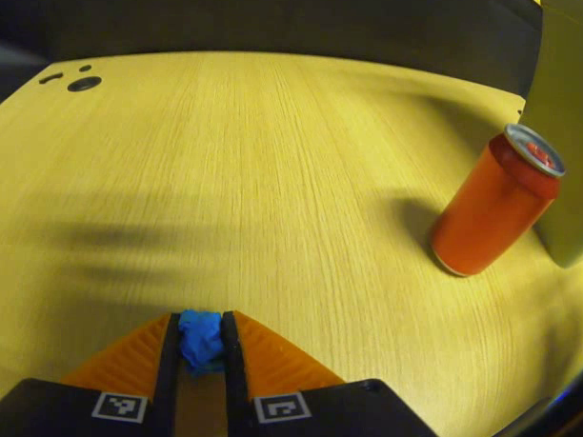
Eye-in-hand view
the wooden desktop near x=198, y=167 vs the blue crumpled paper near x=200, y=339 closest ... the blue crumpled paper
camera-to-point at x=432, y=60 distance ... 0.453 m
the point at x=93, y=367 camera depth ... 0.078 m
